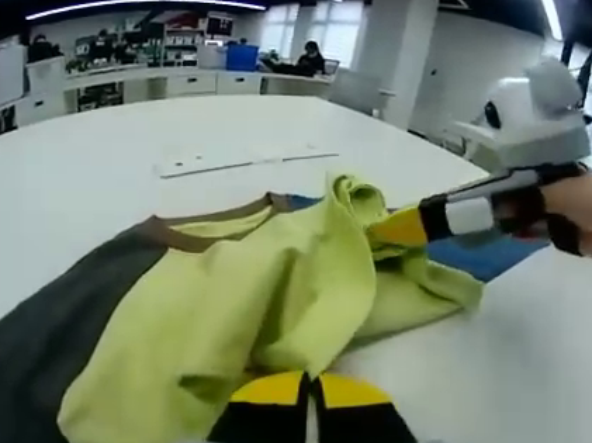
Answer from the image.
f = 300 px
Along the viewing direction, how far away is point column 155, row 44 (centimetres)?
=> 450.1
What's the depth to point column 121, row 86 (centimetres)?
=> 368.7
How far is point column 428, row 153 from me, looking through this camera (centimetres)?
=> 63.5
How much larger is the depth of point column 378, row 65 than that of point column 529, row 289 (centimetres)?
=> 351.7
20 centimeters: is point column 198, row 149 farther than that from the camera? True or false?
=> True.
